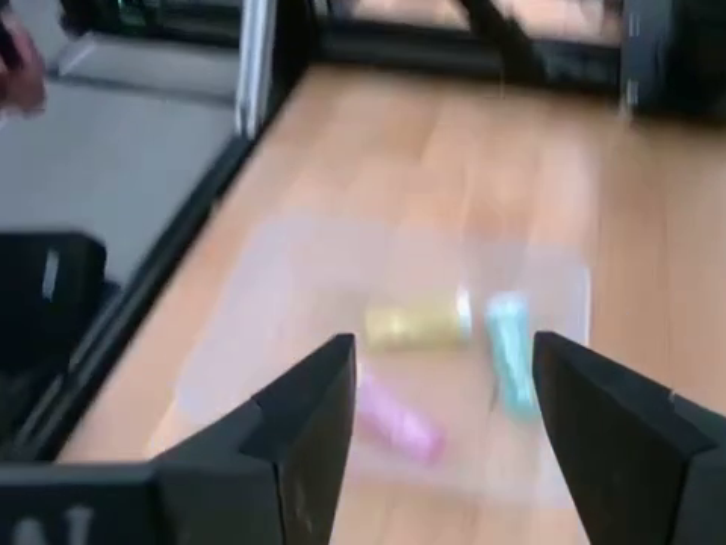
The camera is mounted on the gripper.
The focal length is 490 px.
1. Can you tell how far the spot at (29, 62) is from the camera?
46.6 cm
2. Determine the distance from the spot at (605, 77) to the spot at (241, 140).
31.7 cm
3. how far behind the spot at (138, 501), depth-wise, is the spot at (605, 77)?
36.4 cm
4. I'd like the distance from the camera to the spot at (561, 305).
30.5 cm
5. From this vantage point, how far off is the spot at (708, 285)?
29.9 cm
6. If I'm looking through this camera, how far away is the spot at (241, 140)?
42.8 cm
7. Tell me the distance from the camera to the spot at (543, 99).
42.1 cm
